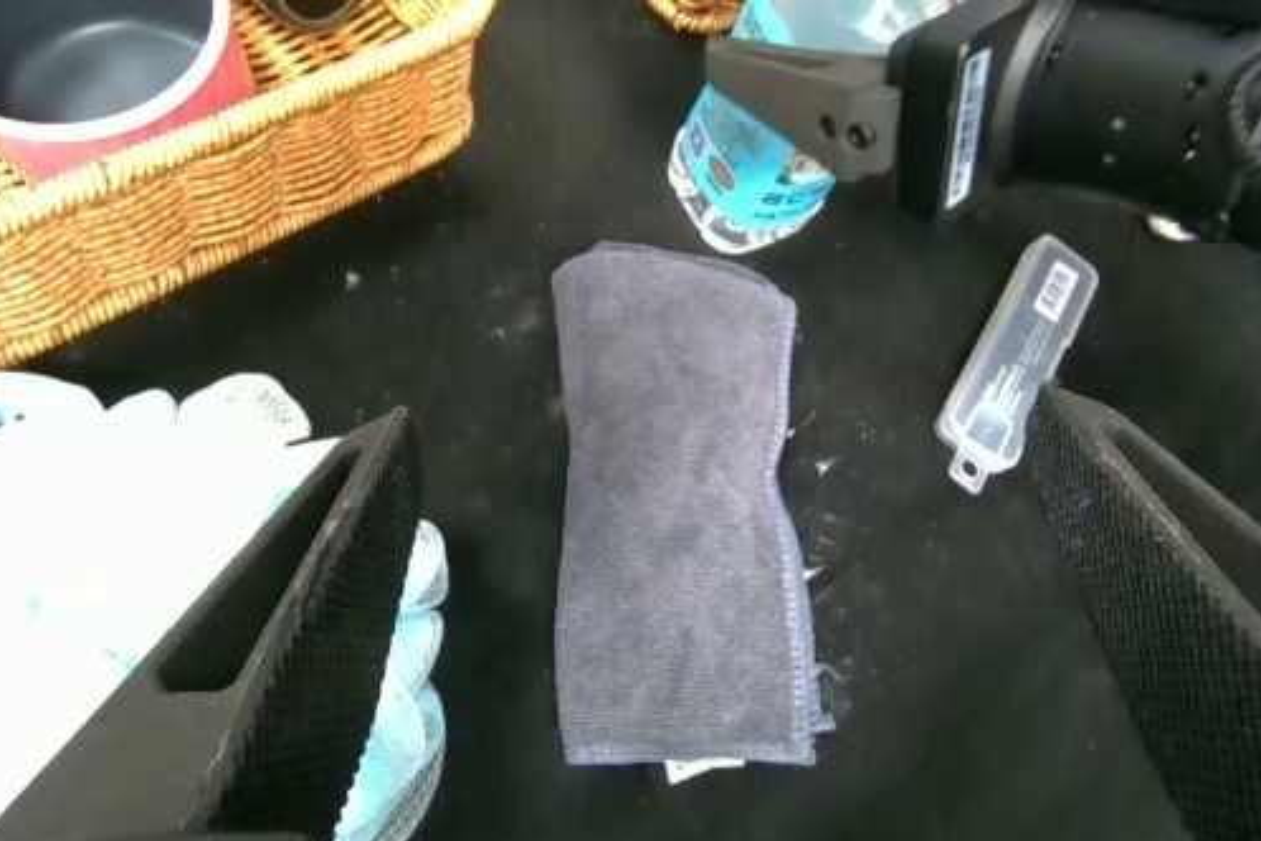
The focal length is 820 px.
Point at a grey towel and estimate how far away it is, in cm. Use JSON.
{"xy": [687, 685], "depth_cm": 26.5}
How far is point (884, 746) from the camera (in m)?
0.30
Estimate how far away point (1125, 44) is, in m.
0.20
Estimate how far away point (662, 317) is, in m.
0.29
